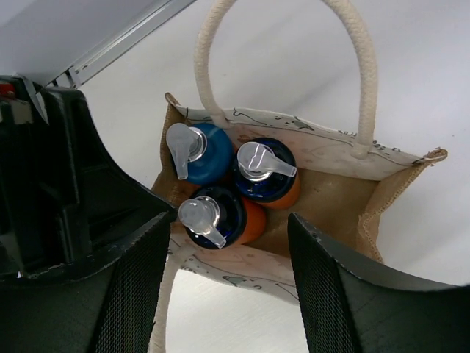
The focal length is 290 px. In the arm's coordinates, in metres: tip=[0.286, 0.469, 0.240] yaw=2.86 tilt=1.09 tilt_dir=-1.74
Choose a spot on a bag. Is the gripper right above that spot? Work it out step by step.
Bag: pixel (353, 176)
Going straight down, the gripper lands at: (268, 230)
Error right in the picture ≈ 0.102 m
Error up in the picture ≈ 0.061 m
Picture right, in the arm's axes = (cos(yaw), sin(yaw)) = (cos(2.86), sin(2.86)) = (-0.961, 0.278)
Picture up, in the arm's axes = (-sin(yaw), cos(yaw)) = (-0.278, -0.961)
Move = error right × picture right + error up × picture up = 0.102 × (-0.961, 0.278) + 0.061 × (-0.278, -0.961) = (-0.115, -0.030) m
Target = tip + move = (0.286, 0.469) + (-0.115, -0.030) = (0.171, 0.439) m
Length of the move = √((-0.115)² + (-0.030)²) = 0.119 m
Lined up (within 0.02 m)? 0.119 ≥ 0.02, so no
